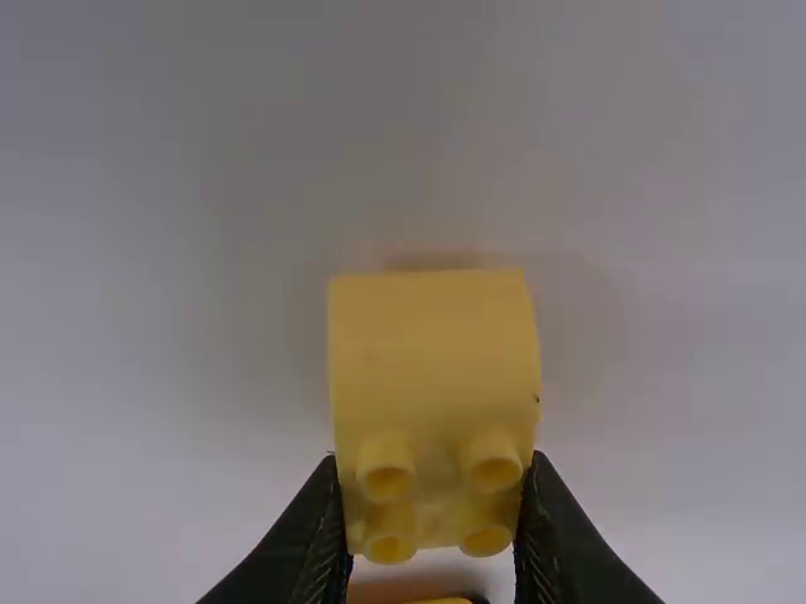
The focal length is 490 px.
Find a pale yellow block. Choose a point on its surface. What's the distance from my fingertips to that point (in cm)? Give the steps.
Where the fingertips would meet: pixel (416, 484), depth ≈ 9.5 cm
Pale yellow block: pixel (435, 357), depth ≈ 7.6 cm
Ahead = object depth − fingertip depth = 7.6 − 9.5 = -1.9 cm
Right of the fingertips ≈ 0.3 cm
Down from the fingertips ≈ -2.7 cm
Distance = √(ahead² + right² + down²) = √((-1.9)² + 0.3² + (-2.7)²) = 3.3 cm
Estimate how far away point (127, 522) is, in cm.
12.5
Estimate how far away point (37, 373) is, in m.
0.099
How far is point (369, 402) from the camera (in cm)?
7.5
